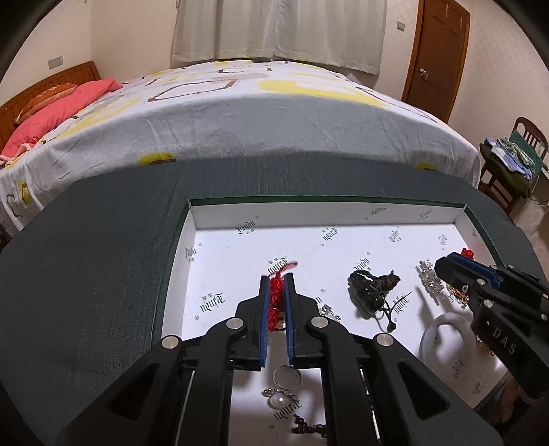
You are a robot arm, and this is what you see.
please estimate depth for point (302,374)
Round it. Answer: 11 cm
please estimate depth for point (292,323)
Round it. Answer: 8 cm
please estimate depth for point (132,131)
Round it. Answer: 29 cm
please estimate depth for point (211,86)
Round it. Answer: 40 cm
